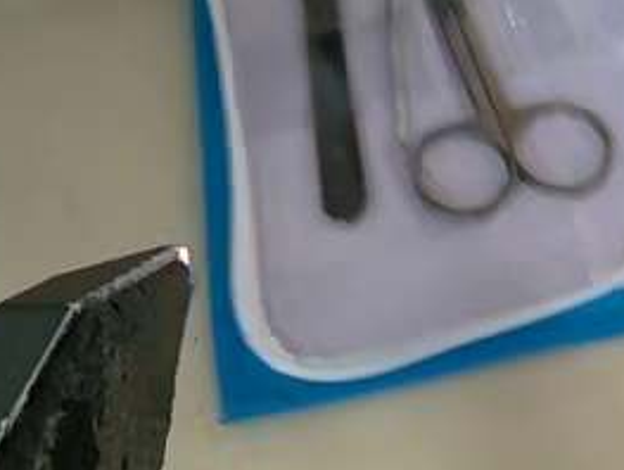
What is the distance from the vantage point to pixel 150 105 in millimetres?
253

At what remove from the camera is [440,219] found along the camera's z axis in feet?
0.672

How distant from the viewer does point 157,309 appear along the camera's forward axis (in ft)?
0.302

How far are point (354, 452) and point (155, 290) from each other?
95mm

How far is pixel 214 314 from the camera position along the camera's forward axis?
0.663 ft

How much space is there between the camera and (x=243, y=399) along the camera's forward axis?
0.188 meters

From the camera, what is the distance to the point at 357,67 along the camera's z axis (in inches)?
9.45

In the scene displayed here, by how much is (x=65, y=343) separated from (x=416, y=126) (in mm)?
162

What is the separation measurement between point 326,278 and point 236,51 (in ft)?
0.268

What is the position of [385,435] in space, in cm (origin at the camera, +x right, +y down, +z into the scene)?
(1.4, 3.8, 17.8)

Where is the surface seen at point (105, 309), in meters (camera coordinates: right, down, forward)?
(-0.017, 0.006, 0.079)

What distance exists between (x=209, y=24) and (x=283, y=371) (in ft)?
0.376

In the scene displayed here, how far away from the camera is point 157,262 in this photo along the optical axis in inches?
3.71

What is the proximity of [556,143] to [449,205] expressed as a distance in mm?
30

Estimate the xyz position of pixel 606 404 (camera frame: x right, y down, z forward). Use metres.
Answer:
(0.056, 0.032, 0.173)

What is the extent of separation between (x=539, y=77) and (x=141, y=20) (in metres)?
0.120

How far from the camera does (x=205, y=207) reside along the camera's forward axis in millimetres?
223

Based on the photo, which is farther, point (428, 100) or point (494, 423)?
point (428, 100)

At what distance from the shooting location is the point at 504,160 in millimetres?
212
